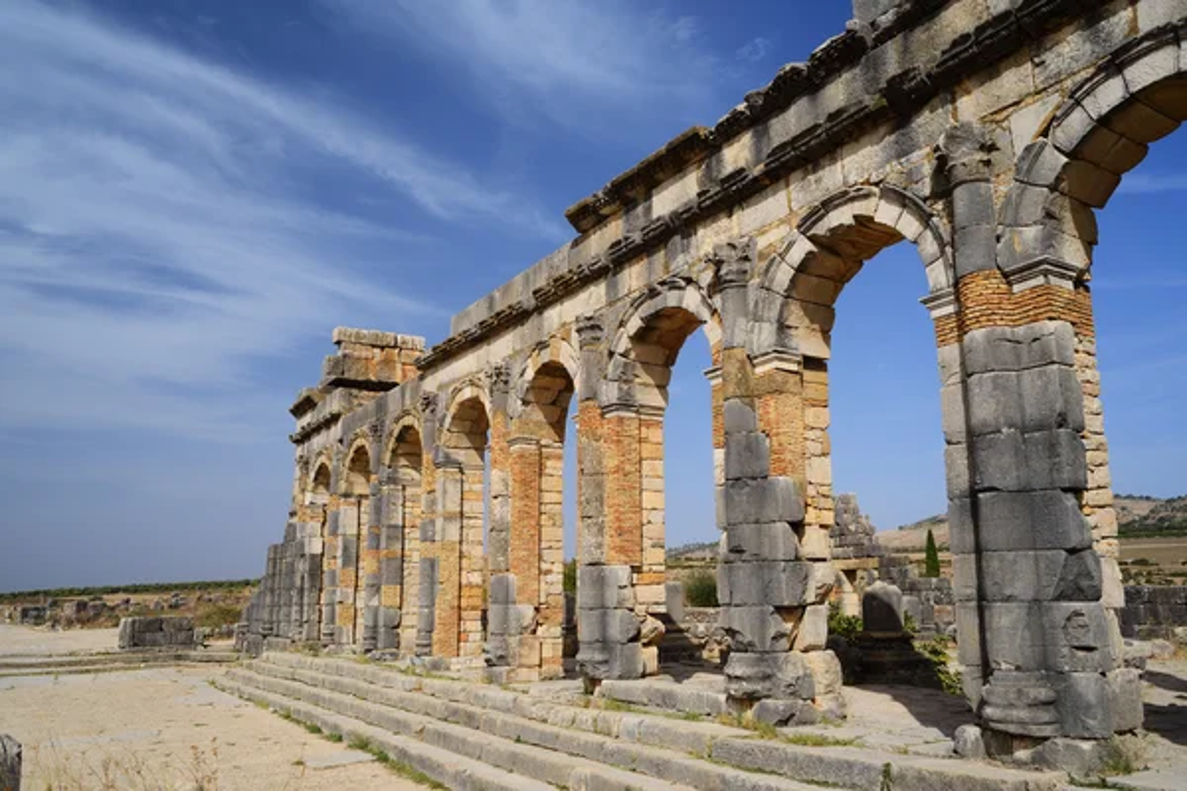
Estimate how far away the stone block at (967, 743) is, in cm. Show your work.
Endpoints: (969, 723), (969, 759)
Actual size: about 23.9 cm
Size in pixels = 759 - 723 = 36 px
Focal length: about 930 px
Distance = focal length * actual size / size in pixels = 930 * 23.9 / 36 = 617.4 cm
